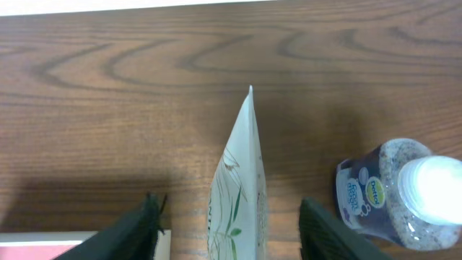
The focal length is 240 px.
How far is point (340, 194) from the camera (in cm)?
24.0
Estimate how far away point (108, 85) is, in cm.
30.6
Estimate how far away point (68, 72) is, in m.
0.31
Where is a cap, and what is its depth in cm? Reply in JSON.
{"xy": [430, 174], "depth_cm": 14.1}
